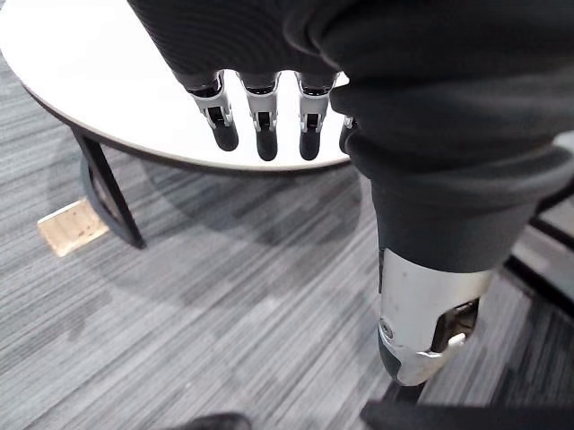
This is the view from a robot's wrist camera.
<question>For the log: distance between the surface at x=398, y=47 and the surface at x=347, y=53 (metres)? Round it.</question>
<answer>0.01 m</answer>
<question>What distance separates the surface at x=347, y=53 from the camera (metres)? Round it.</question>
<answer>0.05 m</answer>
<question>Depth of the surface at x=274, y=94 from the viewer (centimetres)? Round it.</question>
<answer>14 cm</answer>
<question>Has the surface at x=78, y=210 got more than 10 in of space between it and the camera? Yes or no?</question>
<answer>yes</answer>
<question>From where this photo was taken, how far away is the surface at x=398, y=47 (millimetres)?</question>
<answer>39 mm</answer>
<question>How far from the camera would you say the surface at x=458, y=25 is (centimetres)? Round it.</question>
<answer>3 cm</answer>
